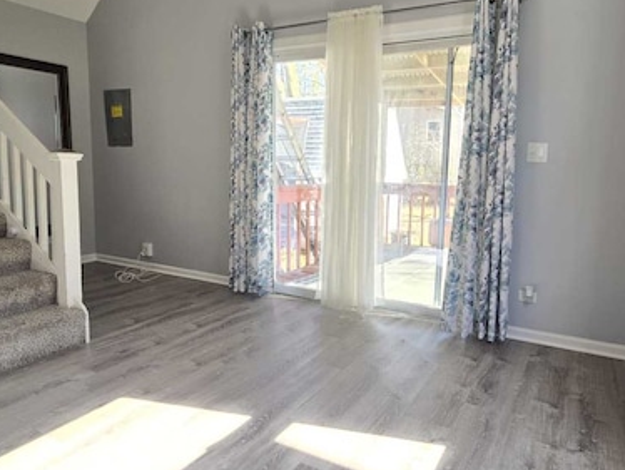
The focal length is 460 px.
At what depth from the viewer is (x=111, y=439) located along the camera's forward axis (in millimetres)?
1995

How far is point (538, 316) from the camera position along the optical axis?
285 centimetres

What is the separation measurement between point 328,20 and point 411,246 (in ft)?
5.83

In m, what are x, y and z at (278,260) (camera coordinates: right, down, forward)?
(-0.27, 0.22, 4.16)

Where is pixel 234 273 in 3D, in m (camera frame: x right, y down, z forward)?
(-0.63, 0.32, 4.04)

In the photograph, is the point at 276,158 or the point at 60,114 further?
the point at 60,114

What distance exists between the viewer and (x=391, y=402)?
220 centimetres

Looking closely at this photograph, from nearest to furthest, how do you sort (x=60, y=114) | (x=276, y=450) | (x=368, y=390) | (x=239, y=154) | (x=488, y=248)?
(x=276, y=450) < (x=368, y=390) < (x=488, y=248) < (x=239, y=154) < (x=60, y=114)

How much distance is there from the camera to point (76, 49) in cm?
489

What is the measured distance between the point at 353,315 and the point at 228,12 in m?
2.71

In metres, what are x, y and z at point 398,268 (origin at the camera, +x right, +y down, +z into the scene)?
(0.68, 0.25, 3.45)

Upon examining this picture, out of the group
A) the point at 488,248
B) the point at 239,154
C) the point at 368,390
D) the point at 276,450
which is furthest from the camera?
the point at 239,154

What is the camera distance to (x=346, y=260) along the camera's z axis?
348 centimetres

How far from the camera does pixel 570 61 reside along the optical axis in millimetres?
2549

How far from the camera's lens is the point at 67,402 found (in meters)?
2.31

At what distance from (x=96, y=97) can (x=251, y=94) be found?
214cm

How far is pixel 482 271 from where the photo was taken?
2843mm

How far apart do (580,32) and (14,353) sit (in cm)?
364

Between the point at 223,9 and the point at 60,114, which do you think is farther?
the point at 60,114

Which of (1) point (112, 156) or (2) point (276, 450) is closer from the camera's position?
(2) point (276, 450)

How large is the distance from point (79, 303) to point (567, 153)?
10.5ft

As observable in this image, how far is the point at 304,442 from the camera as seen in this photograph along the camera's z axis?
6.27 feet

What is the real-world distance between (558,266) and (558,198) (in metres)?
0.44
